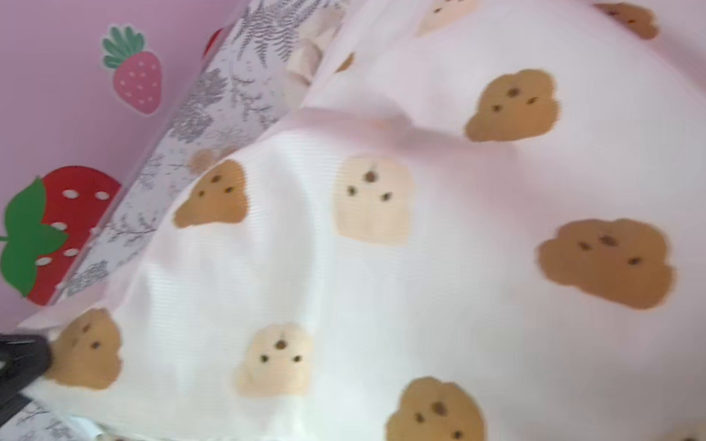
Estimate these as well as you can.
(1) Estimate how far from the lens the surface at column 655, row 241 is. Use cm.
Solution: Approximately 15.4 centimetres
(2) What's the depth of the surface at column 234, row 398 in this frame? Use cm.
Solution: Approximately 19.2 centimetres
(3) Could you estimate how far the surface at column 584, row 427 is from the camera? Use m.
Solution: Approximately 0.138 metres
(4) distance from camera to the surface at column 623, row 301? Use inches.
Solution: Approximately 5.8 inches
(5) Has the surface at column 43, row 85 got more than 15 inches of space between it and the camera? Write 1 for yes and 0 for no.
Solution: 1
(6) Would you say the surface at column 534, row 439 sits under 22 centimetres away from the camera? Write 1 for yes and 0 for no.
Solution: 1
